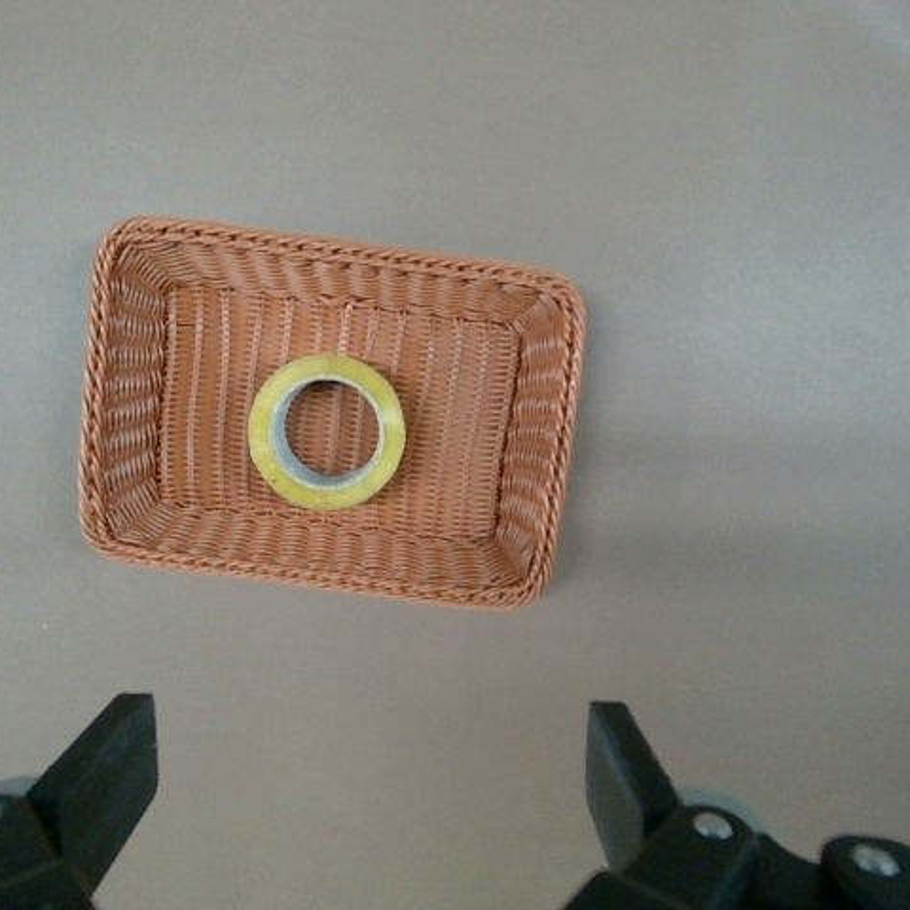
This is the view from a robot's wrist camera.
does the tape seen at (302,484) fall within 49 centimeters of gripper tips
yes
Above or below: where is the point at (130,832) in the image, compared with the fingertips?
below
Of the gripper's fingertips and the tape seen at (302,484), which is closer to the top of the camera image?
the tape seen at (302,484)
